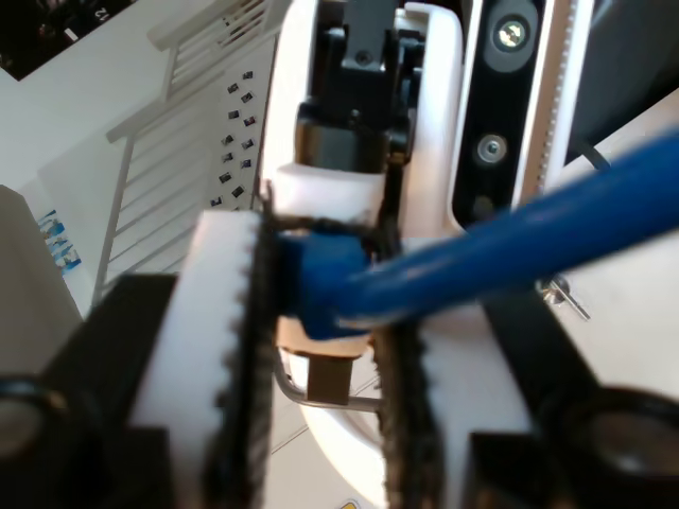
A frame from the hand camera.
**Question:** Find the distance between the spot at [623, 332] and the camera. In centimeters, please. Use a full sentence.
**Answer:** Relative to the camera, the spot at [623, 332] sits at a depth of 153.2 cm.

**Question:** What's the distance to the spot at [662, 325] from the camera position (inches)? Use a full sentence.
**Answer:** The distance between the lens and the spot at [662, 325] is 58.8 in.

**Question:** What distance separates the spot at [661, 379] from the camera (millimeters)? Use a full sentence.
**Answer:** The distance between the lens and the spot at [661, 379] is 1477 mm.

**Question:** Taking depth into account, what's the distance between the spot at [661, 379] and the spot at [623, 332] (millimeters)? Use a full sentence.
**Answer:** Between the spot at [661, 379] and the spot at [623, 332], the distance is 130 mm.

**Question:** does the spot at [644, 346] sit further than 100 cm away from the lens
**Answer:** yes

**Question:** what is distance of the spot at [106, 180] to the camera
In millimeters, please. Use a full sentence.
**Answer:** Relative to the camera, the spot at [106, 180] sits at a depth of 4229 mm.

